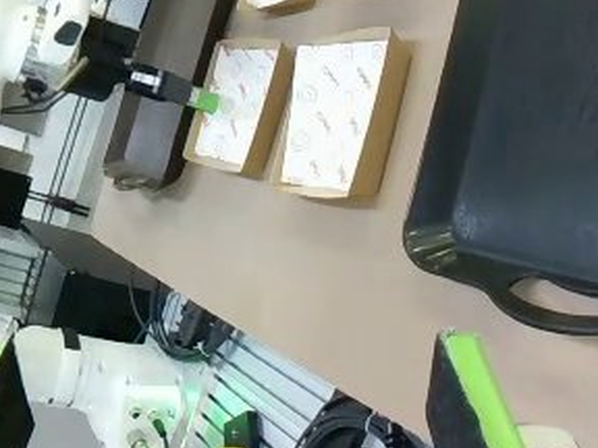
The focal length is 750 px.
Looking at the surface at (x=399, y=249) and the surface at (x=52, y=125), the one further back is the surface at (x=52, y=125).
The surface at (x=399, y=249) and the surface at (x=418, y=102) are 11.8 cm apart.
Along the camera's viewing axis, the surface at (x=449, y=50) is 52.2 cm out.
